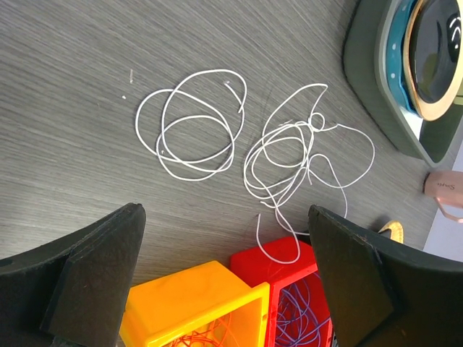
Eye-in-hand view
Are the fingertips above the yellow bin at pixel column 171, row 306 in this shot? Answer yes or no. Yes.
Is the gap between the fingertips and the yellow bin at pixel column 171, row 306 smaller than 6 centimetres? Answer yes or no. No.
